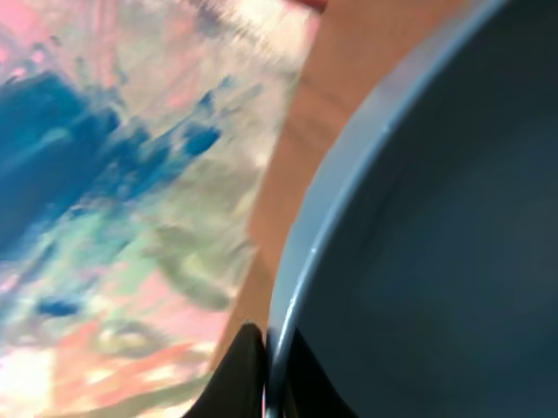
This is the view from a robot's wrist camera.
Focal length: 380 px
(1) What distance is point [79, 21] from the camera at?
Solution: Estimated at 40.8 centimetres.
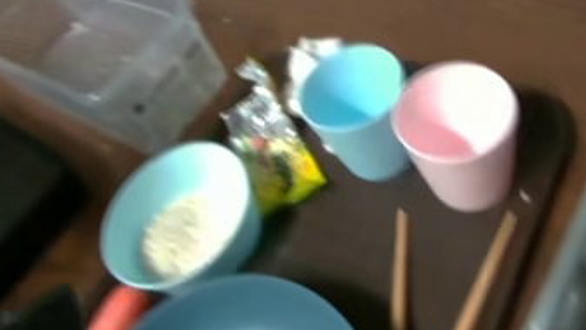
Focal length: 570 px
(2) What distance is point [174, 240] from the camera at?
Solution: Estimated at 45.9 centimetres.
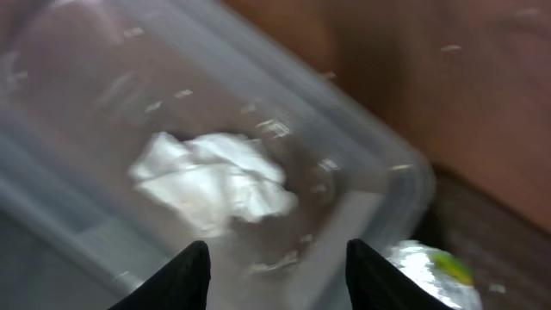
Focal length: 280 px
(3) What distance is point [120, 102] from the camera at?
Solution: Estimated at 22.5 centimetres.
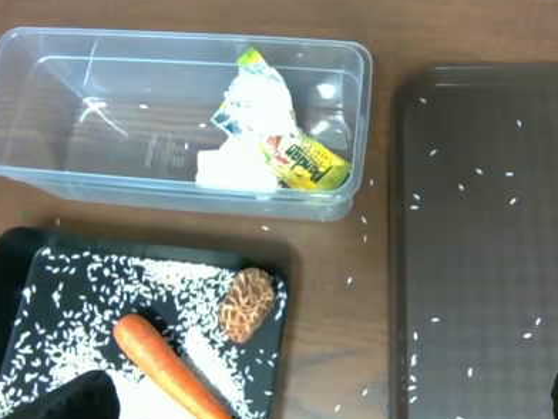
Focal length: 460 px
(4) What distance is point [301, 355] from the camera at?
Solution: Estimated at 39.4 centimetres.
